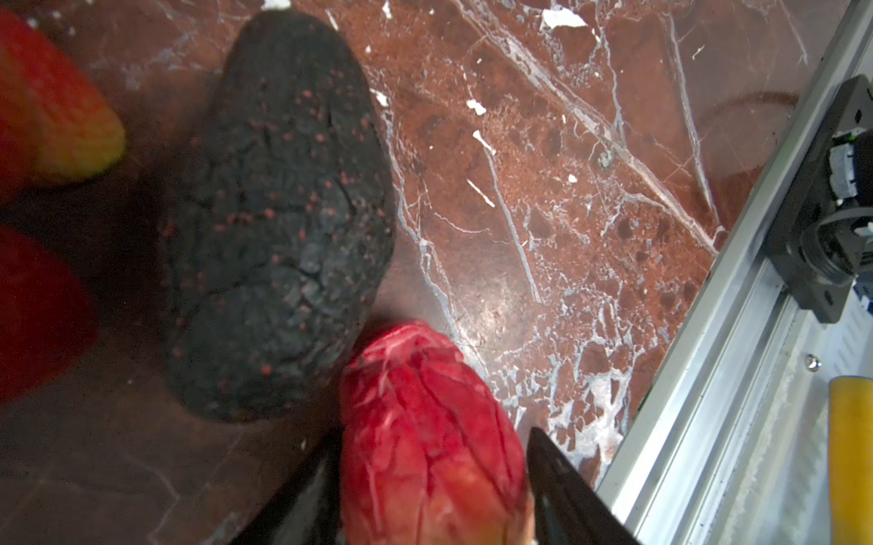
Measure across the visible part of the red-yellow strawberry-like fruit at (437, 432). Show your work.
Real size ~ 4.2 cm
Edges: (343, 433), (516, 432)
Size in pixels = sqrt((516 - 343)**2 + (433 - 432)**2) = 173 px
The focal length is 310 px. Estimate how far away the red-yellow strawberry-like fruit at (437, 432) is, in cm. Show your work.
Distance = focal length * real size / size in pixels = 310 * 4.2 / 173 = 7.5 cm
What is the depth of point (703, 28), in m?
0.194
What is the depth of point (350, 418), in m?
0.077
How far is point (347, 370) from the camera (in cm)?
8.8
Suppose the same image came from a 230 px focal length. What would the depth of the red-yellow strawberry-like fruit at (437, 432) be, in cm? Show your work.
Distance = focal length * real size / size in pixels = 230 * 4.2 / 173 = 5.6 cm
